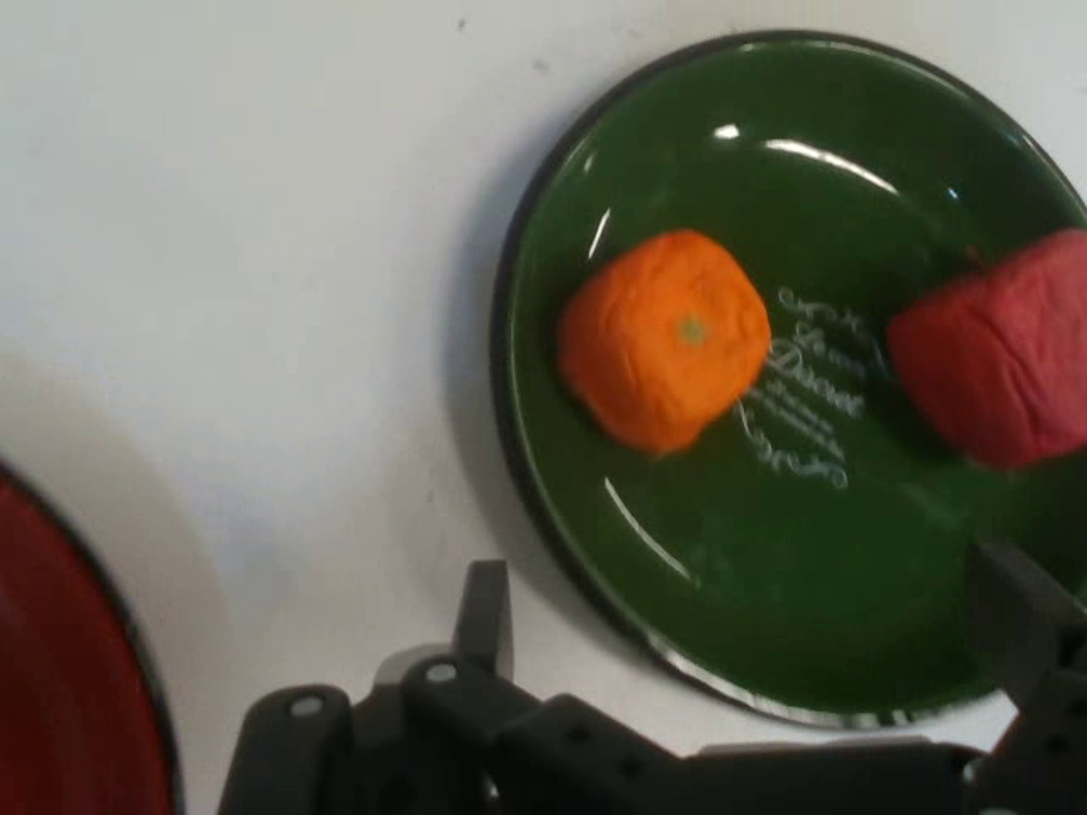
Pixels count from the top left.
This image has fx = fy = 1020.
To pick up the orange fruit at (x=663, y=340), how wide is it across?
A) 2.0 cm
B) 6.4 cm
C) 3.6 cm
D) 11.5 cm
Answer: B
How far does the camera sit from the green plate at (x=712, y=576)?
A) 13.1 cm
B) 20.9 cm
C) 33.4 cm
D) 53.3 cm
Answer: C
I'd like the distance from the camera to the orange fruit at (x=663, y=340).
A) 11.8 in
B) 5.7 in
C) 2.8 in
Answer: A
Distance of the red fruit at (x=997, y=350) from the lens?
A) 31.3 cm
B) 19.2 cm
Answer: A
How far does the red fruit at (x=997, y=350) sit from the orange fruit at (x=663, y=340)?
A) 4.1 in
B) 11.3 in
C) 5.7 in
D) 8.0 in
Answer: A
